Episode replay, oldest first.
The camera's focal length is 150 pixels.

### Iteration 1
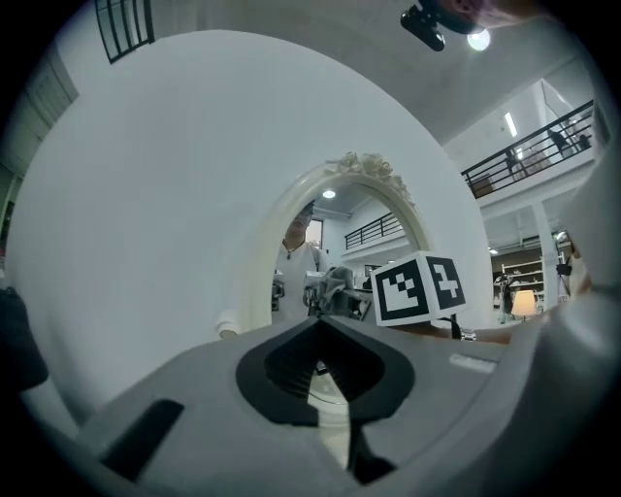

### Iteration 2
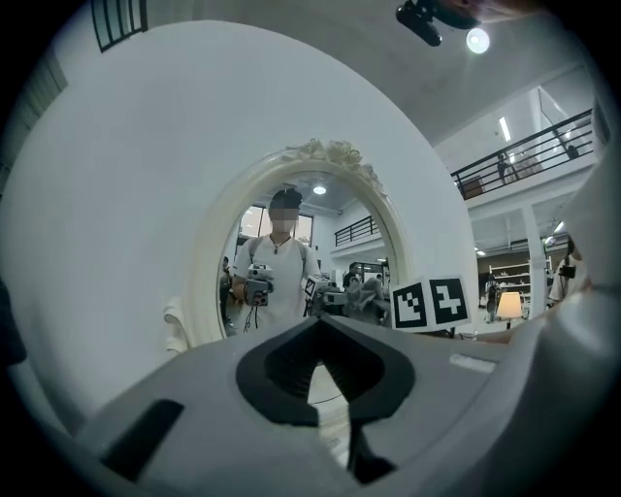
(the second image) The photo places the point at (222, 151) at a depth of 24cm.
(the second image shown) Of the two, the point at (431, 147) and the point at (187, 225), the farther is the point at (431, 147).
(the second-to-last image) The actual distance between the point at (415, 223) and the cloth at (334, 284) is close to 34cm.
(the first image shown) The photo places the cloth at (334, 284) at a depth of 27cm.
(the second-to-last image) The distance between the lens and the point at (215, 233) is 22cm.
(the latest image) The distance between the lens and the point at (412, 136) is 74cm.
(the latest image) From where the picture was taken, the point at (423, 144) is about 83cm away.
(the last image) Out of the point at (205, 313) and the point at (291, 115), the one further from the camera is the point at (291, 115).
